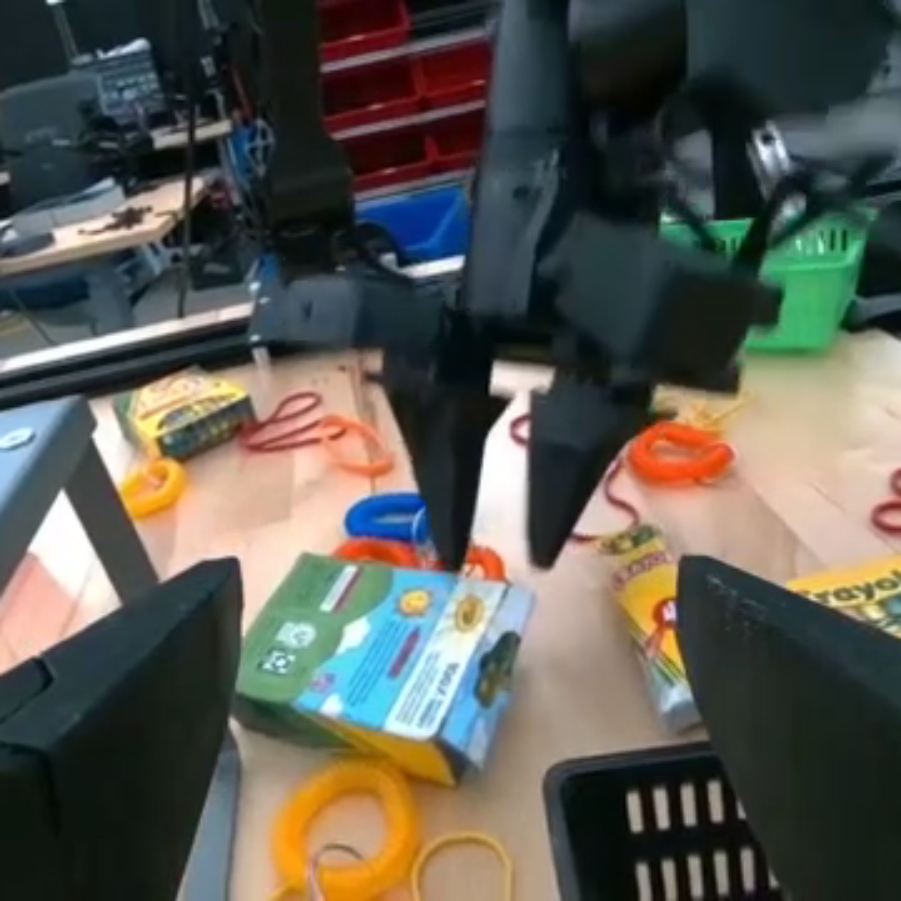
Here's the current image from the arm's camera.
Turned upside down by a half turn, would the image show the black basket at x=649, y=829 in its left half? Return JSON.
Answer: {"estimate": "yes"}
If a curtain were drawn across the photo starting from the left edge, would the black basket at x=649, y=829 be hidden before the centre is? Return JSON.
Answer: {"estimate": "no"}
